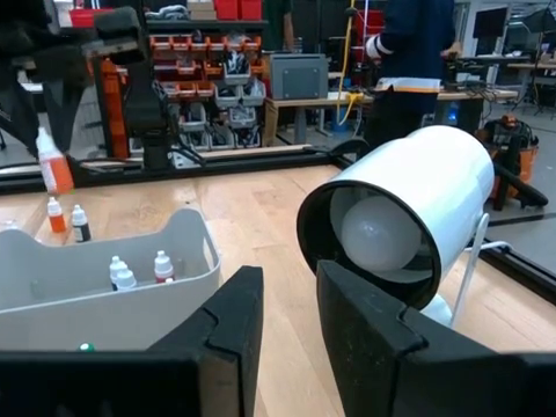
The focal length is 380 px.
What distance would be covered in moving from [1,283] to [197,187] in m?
0.387

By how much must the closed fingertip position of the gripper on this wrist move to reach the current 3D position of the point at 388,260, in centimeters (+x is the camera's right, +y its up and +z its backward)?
(7.6, -1.8, -16.4)

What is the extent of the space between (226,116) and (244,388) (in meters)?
1.854

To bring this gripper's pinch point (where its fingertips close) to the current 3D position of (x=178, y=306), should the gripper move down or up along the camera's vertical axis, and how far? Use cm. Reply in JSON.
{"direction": "down", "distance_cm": 5.4}

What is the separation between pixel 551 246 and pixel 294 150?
172.9 cm

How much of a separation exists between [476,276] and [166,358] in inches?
17.75

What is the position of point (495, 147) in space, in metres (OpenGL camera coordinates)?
(1.222, 0.343, -2.185)

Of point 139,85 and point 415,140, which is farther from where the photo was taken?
point 139,85

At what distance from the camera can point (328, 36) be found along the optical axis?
2.817m

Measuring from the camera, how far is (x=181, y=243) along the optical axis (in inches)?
15.22

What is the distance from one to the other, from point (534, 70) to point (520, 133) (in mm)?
2119

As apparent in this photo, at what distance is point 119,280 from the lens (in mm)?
343

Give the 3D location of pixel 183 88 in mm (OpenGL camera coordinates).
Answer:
(-456, 577, -1773)

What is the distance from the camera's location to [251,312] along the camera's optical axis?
7.2 centimetres

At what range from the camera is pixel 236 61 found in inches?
69.46

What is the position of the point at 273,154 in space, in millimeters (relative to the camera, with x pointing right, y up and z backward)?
(-10, 110, -766)

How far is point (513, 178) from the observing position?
2155 millimetres

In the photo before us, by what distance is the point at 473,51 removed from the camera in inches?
118.30

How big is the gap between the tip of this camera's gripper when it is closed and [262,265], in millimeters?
340

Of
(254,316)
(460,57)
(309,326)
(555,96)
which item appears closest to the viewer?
(254,316)

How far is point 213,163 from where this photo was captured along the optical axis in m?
0.716

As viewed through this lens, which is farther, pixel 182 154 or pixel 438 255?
pixel 182 154

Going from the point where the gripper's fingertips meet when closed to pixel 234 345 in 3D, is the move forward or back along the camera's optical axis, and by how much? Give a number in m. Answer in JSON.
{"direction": "back", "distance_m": 0.051}

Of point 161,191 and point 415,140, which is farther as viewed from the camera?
point 161,191

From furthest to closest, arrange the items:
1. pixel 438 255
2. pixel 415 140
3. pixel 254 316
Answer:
pixel 415 140, pixel 438 255, pixel 254 316

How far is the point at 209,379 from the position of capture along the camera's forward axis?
35 millimetres

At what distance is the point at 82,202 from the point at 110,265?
269 mm
